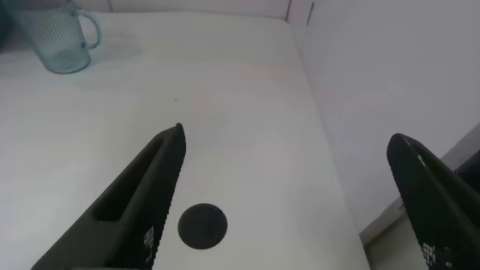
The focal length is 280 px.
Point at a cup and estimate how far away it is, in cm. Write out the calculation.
Location: (44, 14)
Edge pixels: (29, 40), (76, 9)
Size in the image = √((76 - 29)² + (40 - 9)²) = 56 px
Physical size ≈ 8.2 cm
Depth = focal length × physical size / size in the image = 280 × 8.2 / 56 = 41.0 cm
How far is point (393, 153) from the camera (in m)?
0.117
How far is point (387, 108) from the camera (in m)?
0.321
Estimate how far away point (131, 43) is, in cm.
54.0
